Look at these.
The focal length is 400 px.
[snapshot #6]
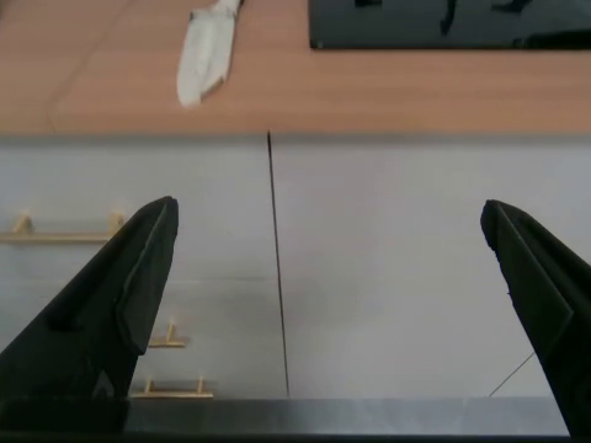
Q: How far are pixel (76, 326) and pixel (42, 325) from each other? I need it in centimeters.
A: 0.5 centimeters
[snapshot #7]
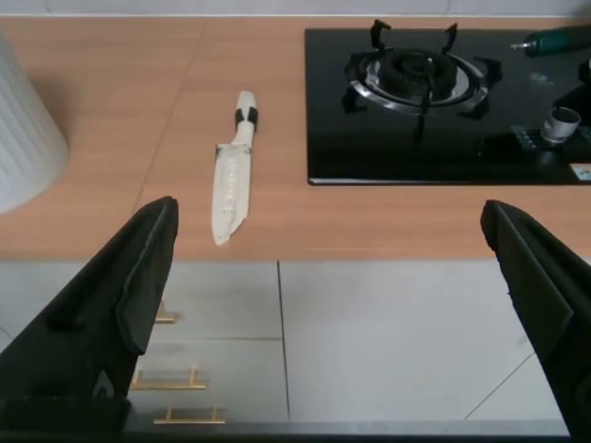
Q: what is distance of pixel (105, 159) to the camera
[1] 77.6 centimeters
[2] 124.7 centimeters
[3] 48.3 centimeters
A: 3
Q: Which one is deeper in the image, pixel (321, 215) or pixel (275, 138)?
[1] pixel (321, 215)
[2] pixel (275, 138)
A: 2
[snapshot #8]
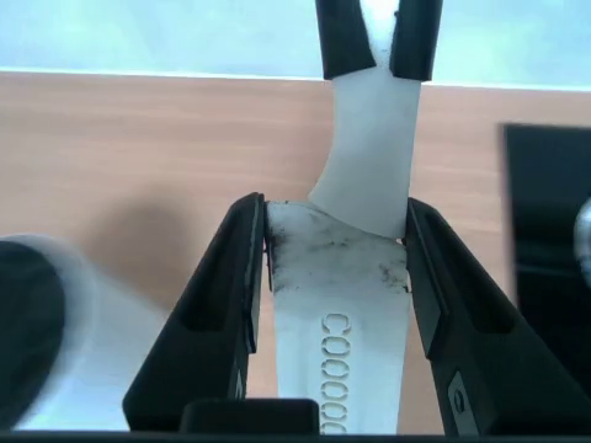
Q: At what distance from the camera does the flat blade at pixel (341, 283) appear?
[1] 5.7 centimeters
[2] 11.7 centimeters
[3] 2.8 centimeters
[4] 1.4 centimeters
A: 2
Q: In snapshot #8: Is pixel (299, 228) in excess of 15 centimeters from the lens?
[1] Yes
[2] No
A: 2
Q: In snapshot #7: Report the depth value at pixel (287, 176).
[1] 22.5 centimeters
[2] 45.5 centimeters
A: 2
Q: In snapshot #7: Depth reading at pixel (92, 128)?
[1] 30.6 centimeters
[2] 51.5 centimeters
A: 2
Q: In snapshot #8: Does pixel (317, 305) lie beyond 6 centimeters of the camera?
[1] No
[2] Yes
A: 2
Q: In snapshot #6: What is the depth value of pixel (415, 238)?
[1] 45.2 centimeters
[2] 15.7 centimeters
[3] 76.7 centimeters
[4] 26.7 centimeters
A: 1
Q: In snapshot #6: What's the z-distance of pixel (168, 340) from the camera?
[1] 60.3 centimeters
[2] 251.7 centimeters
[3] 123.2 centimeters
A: 1
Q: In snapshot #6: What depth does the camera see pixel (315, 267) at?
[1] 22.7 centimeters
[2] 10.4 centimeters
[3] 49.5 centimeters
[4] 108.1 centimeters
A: 3
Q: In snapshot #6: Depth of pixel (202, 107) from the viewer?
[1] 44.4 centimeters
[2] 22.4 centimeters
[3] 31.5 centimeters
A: 3
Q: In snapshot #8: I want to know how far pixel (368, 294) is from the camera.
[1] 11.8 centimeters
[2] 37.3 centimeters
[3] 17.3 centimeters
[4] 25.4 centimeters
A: 1
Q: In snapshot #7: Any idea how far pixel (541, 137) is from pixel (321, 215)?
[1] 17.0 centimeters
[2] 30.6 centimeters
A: 2
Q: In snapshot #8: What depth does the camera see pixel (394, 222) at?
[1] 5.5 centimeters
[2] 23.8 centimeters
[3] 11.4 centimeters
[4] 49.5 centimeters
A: 3
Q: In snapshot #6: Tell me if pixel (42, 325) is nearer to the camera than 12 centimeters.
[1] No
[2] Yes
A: 2
